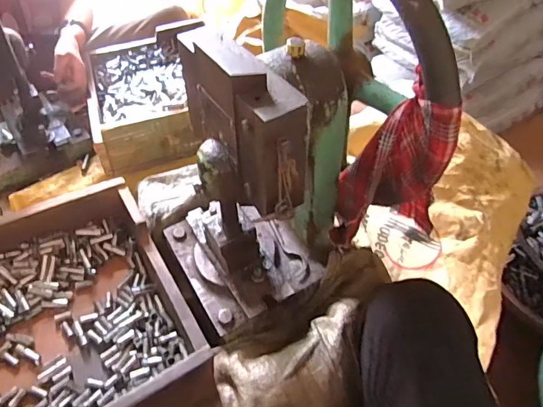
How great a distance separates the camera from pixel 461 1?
4.140 ft

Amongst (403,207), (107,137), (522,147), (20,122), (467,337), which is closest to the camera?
(467,337)

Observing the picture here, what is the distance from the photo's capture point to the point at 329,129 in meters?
0.55

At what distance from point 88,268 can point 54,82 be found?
515 millimetres

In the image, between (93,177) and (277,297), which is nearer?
(277,297)

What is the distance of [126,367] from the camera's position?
2.036 feet

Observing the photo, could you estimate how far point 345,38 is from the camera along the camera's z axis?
0.53 m

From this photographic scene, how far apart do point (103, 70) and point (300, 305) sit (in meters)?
0.83

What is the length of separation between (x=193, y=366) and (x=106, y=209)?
304 mm

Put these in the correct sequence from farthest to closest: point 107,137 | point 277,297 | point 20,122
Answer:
point 20,122, point 107,137, point 277,297

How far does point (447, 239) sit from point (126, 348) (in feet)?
1.90

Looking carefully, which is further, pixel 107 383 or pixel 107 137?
pixel 107 137

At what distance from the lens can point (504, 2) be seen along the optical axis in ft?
4.28

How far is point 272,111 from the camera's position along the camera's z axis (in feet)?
1.35

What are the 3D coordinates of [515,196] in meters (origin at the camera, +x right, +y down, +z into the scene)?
(0.489, -0.022, 0.933)

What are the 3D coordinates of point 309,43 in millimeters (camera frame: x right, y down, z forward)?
(47, -198, 522)

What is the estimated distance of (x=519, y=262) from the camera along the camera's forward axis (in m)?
1.10

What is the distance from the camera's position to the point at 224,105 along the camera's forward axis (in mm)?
465

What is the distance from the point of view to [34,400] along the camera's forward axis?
1.933 ft

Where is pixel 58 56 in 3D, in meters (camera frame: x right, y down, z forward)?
(-0.495, -0.338, 0.944)

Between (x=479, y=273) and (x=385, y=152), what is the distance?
1.380ft

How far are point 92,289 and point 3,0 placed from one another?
807 millimetres
